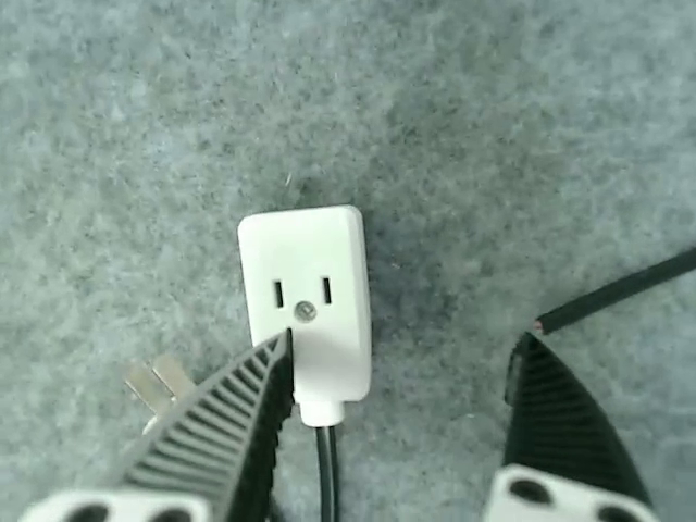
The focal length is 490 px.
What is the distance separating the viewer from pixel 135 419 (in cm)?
13.4

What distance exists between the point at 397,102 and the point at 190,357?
3.33 inches

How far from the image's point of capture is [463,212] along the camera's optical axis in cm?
12.4

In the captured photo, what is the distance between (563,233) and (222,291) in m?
0.088

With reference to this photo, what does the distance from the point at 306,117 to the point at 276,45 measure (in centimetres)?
1.9

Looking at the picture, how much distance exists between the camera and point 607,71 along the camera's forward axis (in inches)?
4.69

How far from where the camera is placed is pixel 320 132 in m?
0.124

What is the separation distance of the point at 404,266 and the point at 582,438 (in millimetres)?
56

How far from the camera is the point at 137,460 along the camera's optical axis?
0.081 metres

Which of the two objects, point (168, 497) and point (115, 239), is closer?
point (168, 497)

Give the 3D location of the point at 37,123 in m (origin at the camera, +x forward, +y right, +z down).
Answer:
(0.128, -0.077, -0.033)

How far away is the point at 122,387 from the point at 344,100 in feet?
0.313

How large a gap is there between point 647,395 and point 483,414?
43 mm

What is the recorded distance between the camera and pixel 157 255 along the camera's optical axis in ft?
0.424

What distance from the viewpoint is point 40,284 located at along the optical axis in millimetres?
132

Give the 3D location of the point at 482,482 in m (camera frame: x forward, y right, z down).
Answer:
(0.132, 0.039, 0.061)

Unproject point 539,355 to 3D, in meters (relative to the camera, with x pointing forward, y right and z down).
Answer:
(0.111, 0.045, 0.023)

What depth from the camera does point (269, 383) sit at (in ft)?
0.328

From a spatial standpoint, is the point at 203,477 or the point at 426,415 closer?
the point at 203,477

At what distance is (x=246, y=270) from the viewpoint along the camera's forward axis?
0.358 ft
